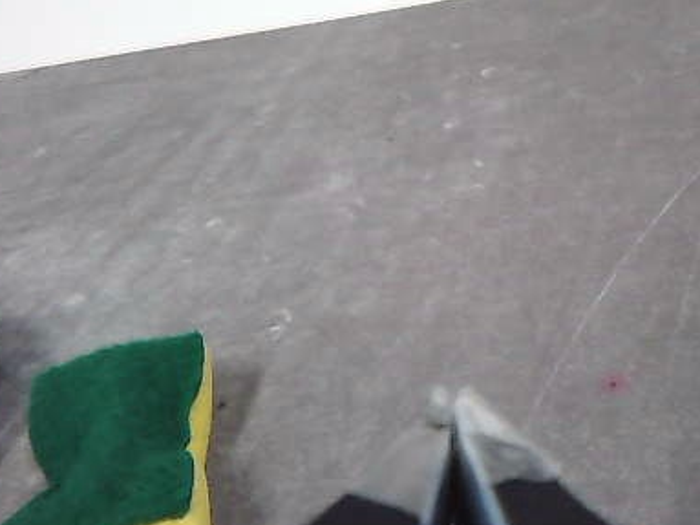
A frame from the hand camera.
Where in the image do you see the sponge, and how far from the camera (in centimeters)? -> (117, 454), 29.3 cm
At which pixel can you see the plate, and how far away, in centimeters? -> This photo doesn't show any plate.
